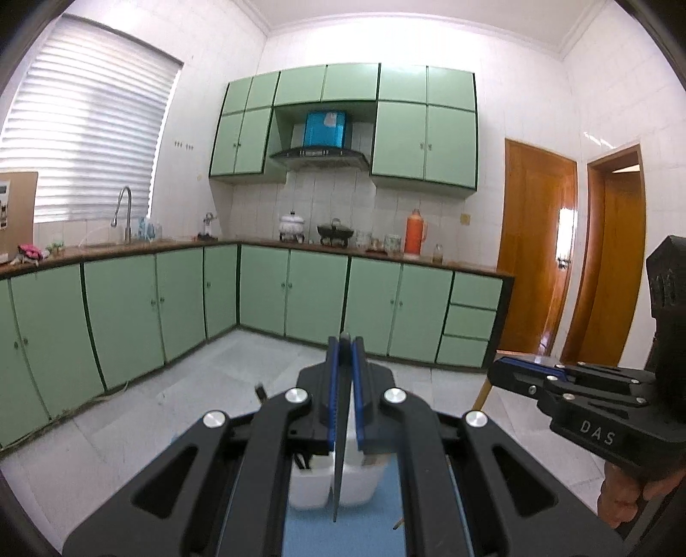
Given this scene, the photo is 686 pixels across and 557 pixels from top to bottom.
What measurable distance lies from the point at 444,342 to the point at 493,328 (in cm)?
38.4

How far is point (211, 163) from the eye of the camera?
2.104 metres

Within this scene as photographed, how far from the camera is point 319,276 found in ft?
6.288

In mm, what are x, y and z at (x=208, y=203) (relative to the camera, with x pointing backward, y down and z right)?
(-2224, -760, -1311)

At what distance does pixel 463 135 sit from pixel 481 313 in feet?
4.267

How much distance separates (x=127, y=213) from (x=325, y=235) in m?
1.526

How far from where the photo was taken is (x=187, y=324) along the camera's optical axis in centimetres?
153.2

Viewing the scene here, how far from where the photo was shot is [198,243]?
157.5cm

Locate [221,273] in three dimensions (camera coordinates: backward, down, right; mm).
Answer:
(-1873, -69, -945)

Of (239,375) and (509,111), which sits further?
(509,111)

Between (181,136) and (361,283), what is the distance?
6.410ft

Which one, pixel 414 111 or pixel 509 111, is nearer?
pixel 414 111

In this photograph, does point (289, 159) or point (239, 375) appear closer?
point (239, 375)

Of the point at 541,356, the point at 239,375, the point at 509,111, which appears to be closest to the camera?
the point at 239,375

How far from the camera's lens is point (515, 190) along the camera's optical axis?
193.0 cm

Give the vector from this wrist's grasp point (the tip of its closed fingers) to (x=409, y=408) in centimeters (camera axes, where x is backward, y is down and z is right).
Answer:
(6.1, 0.3, 1.9)

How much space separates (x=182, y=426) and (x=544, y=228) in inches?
120.50

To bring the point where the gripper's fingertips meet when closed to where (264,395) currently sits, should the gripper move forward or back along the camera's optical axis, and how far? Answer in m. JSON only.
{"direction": "forward", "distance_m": 0.192}

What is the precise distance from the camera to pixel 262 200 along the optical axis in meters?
2.519

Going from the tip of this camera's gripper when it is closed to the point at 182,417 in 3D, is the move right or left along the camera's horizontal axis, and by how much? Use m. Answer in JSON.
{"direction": "left", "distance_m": 0.799}

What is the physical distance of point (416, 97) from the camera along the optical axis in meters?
1.592

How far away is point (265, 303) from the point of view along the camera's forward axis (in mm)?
2073

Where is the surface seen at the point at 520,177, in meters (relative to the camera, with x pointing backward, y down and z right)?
(-1.893, -0.962, 1.619)

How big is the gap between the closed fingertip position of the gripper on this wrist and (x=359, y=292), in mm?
1736

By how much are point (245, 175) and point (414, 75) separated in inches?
65.64

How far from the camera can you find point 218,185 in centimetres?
231.3

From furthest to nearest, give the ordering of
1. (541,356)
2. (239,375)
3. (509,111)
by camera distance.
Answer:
(541,356)
(509,111)
(239,375)
